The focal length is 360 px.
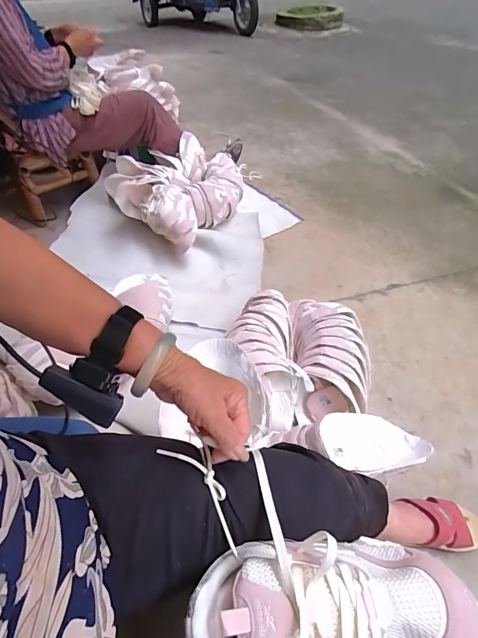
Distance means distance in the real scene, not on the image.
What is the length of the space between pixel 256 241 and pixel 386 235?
49.0 centimetres

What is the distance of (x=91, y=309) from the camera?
305 mm

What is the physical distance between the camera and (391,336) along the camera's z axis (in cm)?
102.9

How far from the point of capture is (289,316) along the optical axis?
0.916 meters

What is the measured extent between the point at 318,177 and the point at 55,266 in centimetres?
152.8

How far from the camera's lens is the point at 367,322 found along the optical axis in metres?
1.067

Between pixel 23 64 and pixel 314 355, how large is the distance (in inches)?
44.79

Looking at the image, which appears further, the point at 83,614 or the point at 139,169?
the point at 139,169

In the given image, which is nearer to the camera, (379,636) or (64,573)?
(64,573)

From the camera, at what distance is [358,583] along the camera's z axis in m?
0.282

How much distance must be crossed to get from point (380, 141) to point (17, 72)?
5.579 ft

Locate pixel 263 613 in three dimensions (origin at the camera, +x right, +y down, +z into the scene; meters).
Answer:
(0.018, 0.221, 0.260)

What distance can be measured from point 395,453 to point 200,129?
2.066 meters

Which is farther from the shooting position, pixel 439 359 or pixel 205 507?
pixel 439 359

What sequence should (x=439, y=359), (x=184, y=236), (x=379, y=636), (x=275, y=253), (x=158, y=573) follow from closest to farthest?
(x=379, y=636), (x=158, y=573), (x=439, y=359), (x=184, y=236), (x=275, y=253)

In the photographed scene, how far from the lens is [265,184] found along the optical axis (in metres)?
1.666

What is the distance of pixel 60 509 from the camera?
269mm

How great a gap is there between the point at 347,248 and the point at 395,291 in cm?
25.3

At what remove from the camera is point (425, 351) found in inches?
38.75

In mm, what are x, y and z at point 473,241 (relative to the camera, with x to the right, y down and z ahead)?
(829, -271, 1360)

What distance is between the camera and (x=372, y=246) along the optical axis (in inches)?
53.14

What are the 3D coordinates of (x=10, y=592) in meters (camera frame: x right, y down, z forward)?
(-0.133, 0.159, 0.195)

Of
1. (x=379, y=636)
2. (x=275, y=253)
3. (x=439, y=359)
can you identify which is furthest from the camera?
(x=275, y=253)
